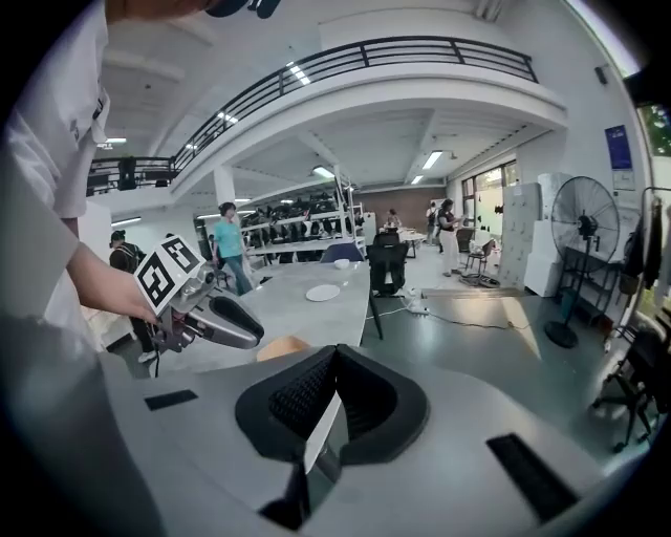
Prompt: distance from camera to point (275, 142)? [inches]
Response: 77.0 inches

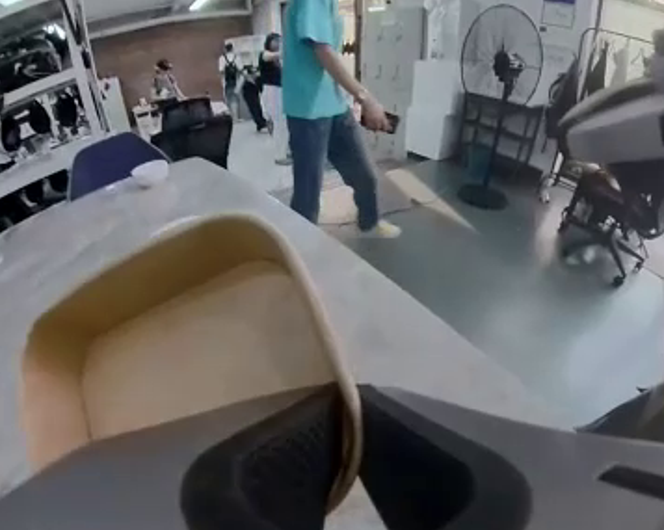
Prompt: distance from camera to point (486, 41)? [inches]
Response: 79.4 inches

